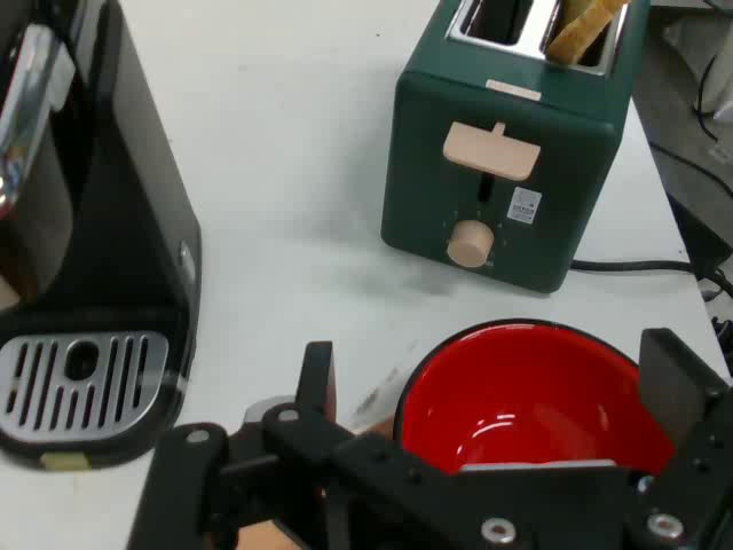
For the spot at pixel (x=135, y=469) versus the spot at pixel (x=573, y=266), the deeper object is the spot at pixel (x=573, y=266).
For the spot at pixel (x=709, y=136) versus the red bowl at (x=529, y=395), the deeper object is the spot at pixel (x=709, y=136).
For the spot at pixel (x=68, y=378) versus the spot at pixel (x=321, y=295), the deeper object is the spot at pixel (x=321, y=295).
